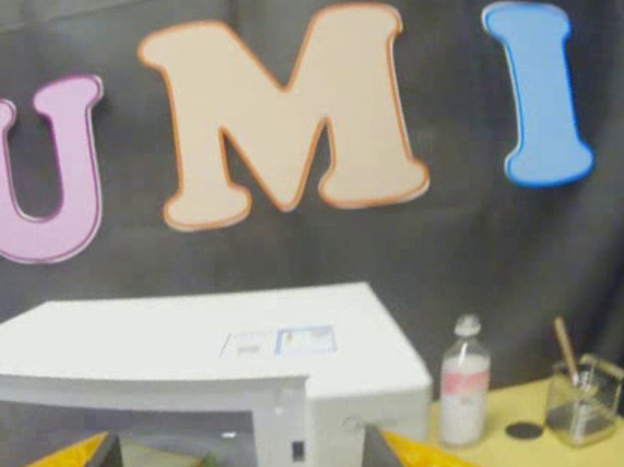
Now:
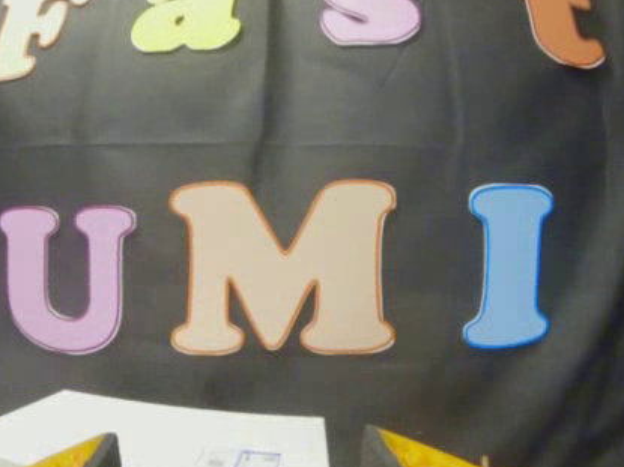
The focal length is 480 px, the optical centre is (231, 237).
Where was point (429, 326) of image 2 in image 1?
[465, 162]
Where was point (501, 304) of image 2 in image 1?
[539, 133]
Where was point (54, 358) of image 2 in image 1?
[34, 270]
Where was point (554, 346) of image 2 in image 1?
[604, 180]
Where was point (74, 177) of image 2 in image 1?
[27, 61]
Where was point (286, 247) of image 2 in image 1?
[284, 83]
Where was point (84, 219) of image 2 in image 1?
[44, 99]
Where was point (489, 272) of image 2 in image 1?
[519, 98]
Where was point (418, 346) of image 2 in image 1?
[458, 186]
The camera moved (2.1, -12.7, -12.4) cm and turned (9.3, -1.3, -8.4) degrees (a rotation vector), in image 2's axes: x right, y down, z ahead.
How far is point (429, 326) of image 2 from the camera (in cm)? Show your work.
In image 1: (465, 162)
Lens distortion: too large to triangulate
Estimated depth ≈ 70.8 cm
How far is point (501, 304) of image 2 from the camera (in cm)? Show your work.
In image 1: (539, 133)
Lens distortion: too large to triangulate
Estimated depth ≈ 70.0 cm
